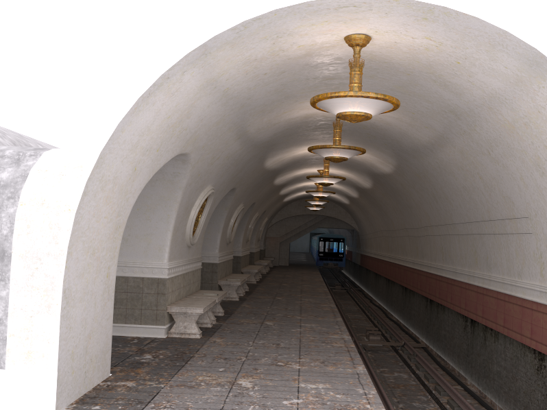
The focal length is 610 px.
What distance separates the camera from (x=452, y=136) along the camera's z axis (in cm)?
955

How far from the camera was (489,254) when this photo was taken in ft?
35.2

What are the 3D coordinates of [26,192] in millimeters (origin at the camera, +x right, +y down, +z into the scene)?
(-3043, -154, 7616)

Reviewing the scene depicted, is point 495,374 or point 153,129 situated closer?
point 153,129

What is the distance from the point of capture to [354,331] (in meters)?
18.7

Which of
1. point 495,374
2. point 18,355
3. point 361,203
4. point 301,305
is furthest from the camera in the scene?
point 361,203

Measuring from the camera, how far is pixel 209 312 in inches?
463

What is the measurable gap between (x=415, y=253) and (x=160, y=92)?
13288 mm

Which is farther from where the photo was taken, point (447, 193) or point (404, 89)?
point (447, 193)

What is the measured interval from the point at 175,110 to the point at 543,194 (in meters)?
4.78

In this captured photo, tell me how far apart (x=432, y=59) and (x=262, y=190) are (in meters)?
12.9

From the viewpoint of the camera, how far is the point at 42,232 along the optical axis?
24.4 ft

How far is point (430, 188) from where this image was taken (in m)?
13.4

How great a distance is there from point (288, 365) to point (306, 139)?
6.62 m

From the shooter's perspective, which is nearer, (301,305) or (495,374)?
(495,374)

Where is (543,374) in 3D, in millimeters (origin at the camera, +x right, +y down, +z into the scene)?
(3819, 2391, 8408)

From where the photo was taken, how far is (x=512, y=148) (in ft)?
26.0

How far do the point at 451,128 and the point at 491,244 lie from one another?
2.54 meters

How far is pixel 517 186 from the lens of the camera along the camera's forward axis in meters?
8.49

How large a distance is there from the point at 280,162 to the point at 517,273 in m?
8.01

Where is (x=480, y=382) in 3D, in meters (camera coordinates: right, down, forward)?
(3.92, 3.35, 11.27)

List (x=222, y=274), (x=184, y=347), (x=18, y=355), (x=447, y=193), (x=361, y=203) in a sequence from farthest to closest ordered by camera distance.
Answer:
(x=361, y=203)
(x=222, y=274)
(x=447, y=193)
(x=184, y=347)
(x=18, y=355)

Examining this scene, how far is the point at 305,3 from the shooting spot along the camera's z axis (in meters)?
5.77
